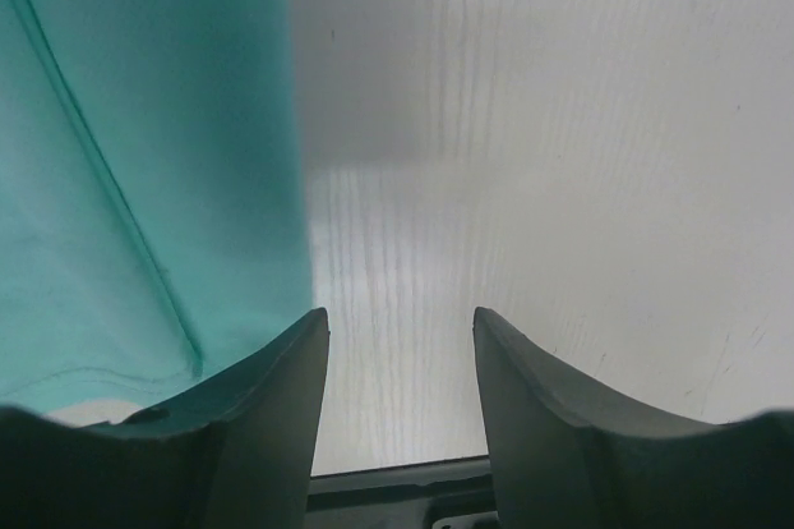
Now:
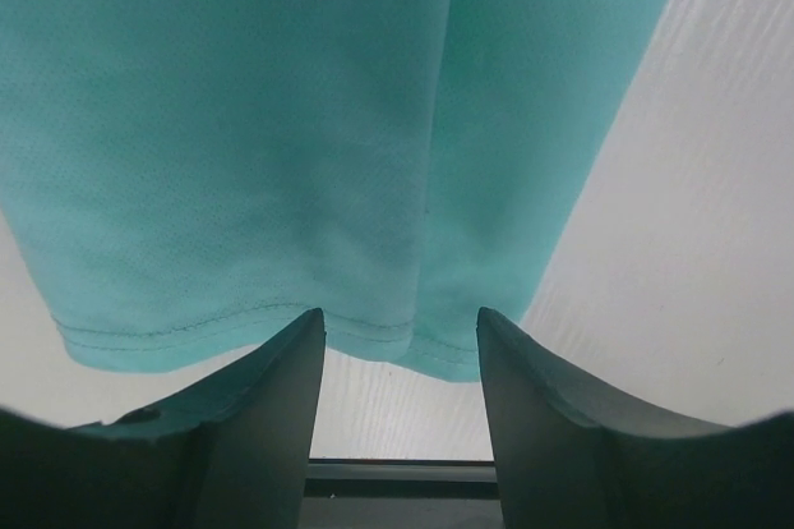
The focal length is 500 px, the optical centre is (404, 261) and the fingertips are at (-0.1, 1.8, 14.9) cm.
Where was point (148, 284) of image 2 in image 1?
out of view
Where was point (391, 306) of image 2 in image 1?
[158, 363]
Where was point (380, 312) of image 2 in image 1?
[151, 369]
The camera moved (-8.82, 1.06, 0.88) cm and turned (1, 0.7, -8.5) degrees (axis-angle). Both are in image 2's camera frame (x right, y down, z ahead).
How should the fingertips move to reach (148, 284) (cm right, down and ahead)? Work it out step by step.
Match in image 1: out of view, so can't triangulate
Depth ≈ 14.7 cm
Right of the camera = (x - centre x) · depth / focal length = (148 - 404) · 14.7 / 500 = -7.5 cm
Down from the camera = (y - centre y) · depth / focal length = (284 - 261) · 14.7 / 500 = 0.7 cm
From the fingertips = (right, down, depth) - fingertips = (-7.5, 0.7, 14.7) - (-0.1, 1.8, 14.9) = (-7.4, -1.1, -0.2) cm
Would the fingertips close on that exact spot? no
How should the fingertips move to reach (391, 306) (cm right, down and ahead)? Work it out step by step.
Match in image 1: (158, 363)
Lens distortion: small
Corrected for the turn = (158, 363) rotated by (-1, -0.7, 8.5) degrees = (136, 334)
Shift in x = 136 - 391 = -255 px
Pixels from centre = 136 - 404 = -268 px
Depth = (focal length · move right - pixels from centre · move ahead) / shift = (500 · (-8.82) - (-268) · 0.88) / (-255) = (-4410 - (-235.84)) / (-255) = -4174.16 / (-255) = 16.4 cm
Right of the camera = (x - centre x) · depth / focal length = (391 - 404) · 16.4 / 500 = -0.4 cm
Down from the camera = (y - centre y) · depth / focal length = (306 - 261) · 16.4 / 500 = 1.5 cm
From the fingertips = (right, down, depth) - fingertips = (-0.4, 1.5, 16.4) - (-0.1, 1.8, 14.9) = (-0.3, -0.3, 1.5) cm
Would the fingertips close on that exact spot? maybe
